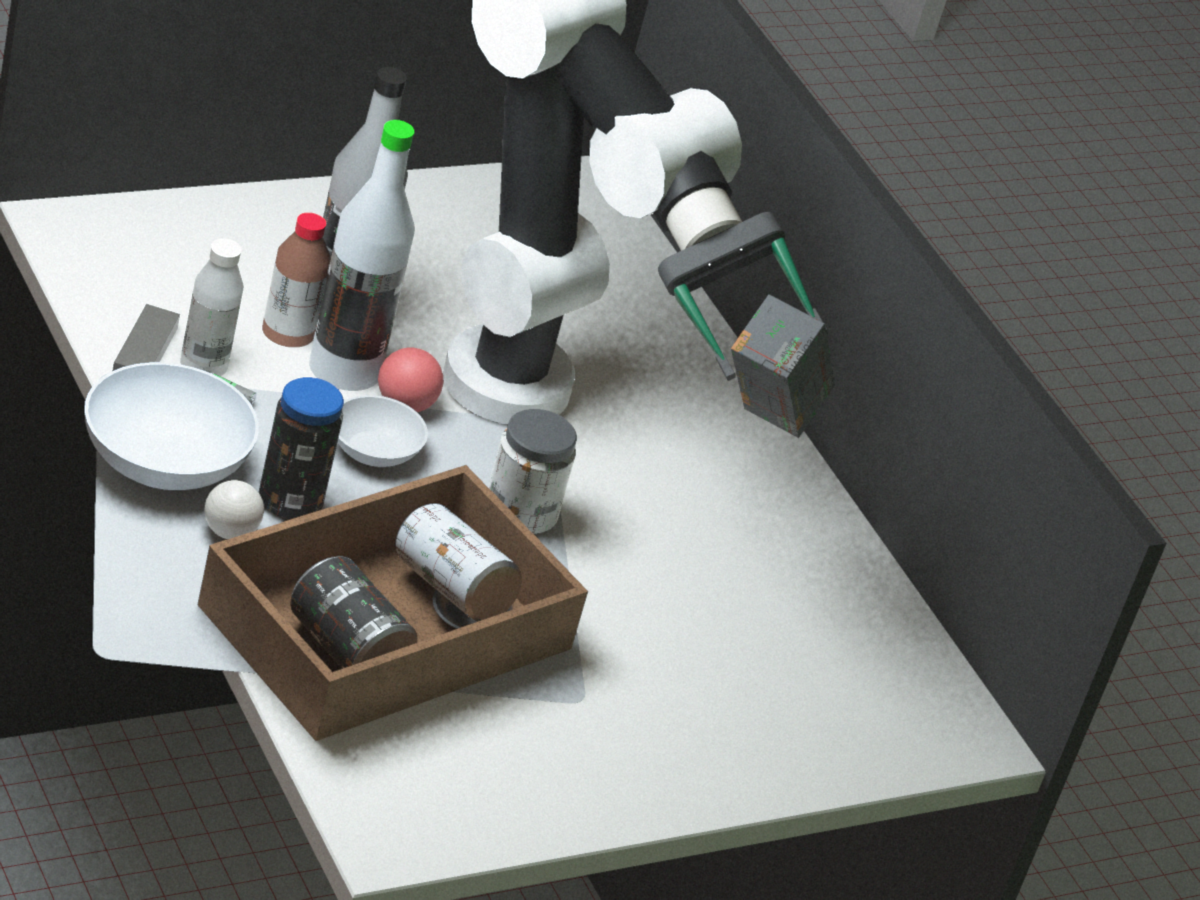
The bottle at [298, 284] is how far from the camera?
11.8 feet.
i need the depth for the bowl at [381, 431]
11.7 feet.
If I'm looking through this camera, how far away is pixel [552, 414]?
11.4 feet.
